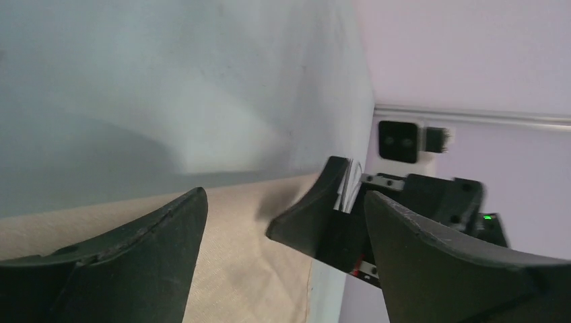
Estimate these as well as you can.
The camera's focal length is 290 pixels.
Relative to the TCP, is the cloth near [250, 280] off to the right? Answer yes or no. No
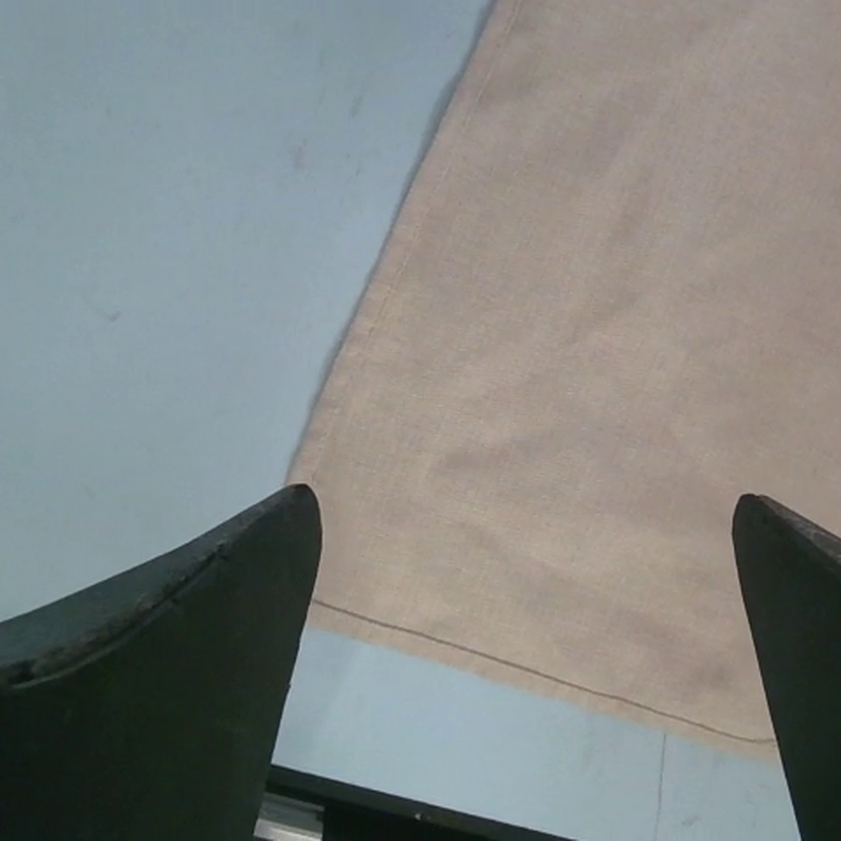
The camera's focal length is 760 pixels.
Relative to the TCP, is the cloth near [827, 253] off to the right? Answer yes or no. Yes
